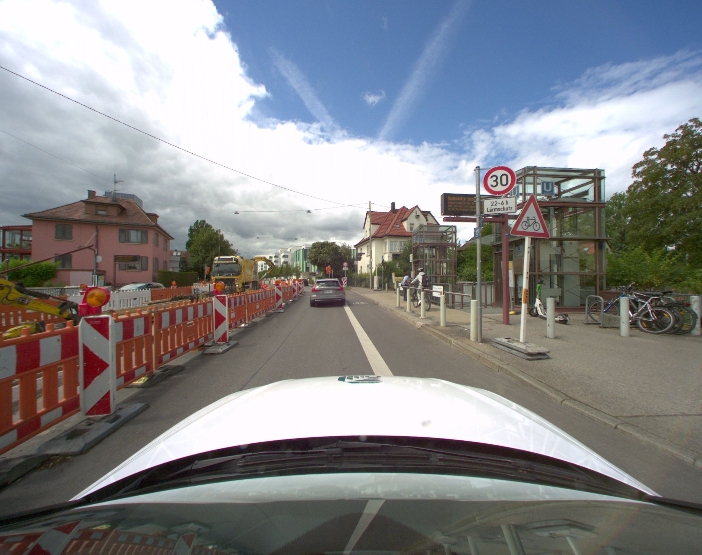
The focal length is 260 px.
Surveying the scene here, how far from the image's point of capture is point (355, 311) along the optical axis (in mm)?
10968

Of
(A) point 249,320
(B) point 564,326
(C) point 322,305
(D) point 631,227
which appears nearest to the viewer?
(B) point 564,326

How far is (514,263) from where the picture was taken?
31.0 ft

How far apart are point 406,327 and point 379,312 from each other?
328 centimetres

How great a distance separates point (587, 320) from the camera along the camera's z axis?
738cm

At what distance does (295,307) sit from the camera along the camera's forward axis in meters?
13.4

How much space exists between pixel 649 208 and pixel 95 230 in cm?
5606

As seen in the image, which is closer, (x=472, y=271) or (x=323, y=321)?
(x=323, y=321)

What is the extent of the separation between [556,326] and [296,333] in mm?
6763

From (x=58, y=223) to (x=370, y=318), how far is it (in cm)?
3429

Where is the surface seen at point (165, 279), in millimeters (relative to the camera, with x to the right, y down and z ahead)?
(-20930, 367, 28916)

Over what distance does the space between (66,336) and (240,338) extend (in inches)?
159

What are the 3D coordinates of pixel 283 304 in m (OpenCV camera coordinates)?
(-3.32, 1.31, 12.13)

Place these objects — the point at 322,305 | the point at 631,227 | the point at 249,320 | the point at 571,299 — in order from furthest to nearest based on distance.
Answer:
the point at 631,227
the point at 322,305
the point at 571,299
the point at 249,320

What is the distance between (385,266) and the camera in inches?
1140

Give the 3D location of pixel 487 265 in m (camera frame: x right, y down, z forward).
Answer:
(16.93, -1.34, 33.86)

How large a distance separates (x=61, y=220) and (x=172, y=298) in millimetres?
23276

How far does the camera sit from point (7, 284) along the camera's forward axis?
5.60 m

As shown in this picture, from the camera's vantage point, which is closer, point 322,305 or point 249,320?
point 249,320

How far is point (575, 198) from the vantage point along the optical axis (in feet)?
30.0

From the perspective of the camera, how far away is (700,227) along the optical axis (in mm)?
21426

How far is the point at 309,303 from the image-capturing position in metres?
15.0

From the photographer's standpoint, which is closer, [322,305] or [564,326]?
[564,326]
